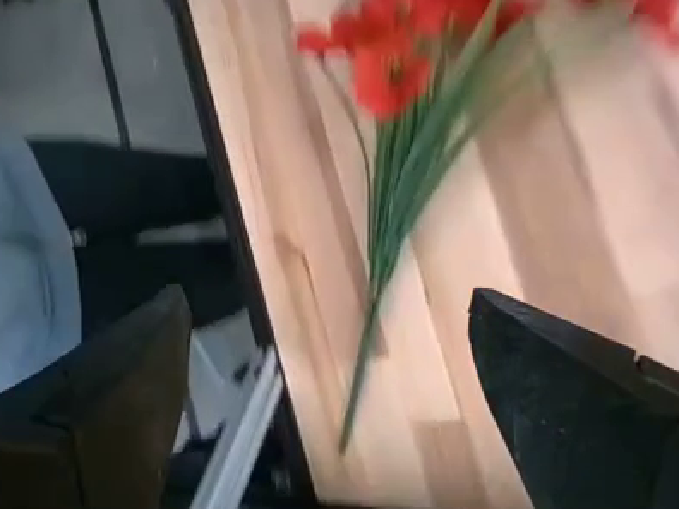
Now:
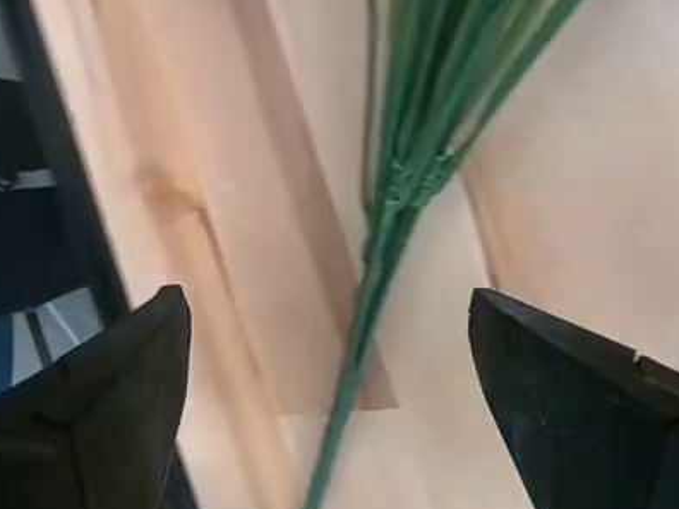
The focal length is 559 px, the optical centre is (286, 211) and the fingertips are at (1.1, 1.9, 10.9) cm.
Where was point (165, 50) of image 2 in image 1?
[290, 178]
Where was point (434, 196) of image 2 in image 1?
[400, 254]
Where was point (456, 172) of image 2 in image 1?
[409, 243]
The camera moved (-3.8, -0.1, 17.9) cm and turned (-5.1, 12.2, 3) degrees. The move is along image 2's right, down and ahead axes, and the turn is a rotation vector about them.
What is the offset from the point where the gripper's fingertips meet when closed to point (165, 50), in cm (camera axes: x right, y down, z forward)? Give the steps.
Match in image 1: (290, 178)
Lens distortion: small
Corrected for the turn = (290, 178) rotated by (5.1, -12.2, -3) degrees = (166, 129)
Parallax in y = 129 - 50 = 79 px
Pixels from centre = 129 - 211 = -82 px
Depth = (focal length * move down - pixels from centre * move ahead) / parallax = (559 * (-0.1) - (-82) * 17.9) / 79 = (-55.9 - (-1467.8)) / 79 = 1411.9 / 79 = 17.9 cm
Right of the camera = (x - centre x) * depth / focal length = (165 - 286) * 17.9 / 559 = -3.9 cm
Down from the camera = (y - centre y) * depth / focal length = (50 - 211) * 17.9 / 559 = -5.2 cm
Offset = (right, down, depth) - fingertips = (-3.9, -5.2, 17.9) - (1.1, 1.9, 10.9) = (-5.0, -7.1, 7.0) cm
If I closed now, would that point be between the fingertips? no
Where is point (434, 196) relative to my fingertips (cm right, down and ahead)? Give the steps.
Match in image 1: (400, 254)
Lens distortion: small
Corrected for the turn = (400, 254) rotated by (5.1, -12.2, -3) degrees = (280, 201)
Parallax in x = 280 - 434 = -154 px
Pixels from centre = 280 - 286 = -6 px
Depth = (focal length * move right - pixels from centre * move ahead) / parallax = (559 * (-3.8) - (-6) * 17.9) / (-154) = (-2124.2 - (-107.4)) / (-154) = -2016.8 / (-154) = 13.1 cm
Right of the camera = (x - centre x) * depth / focal length = (434 - 286) * 13.1 / 559 = 3.5 cm
Down from the camera = (y - centre y) * depth / focal length = (196 - 211) * 13.1 / 559 = -0.4 cm
Offset = (right, down, depth) - fingertips = (3.5, -0.4, 13.1) - (1.1, 1.9, 10.9) = (2.4, -2.3, 2.2) cm
If I closed now, would that point be between the fingertips? no
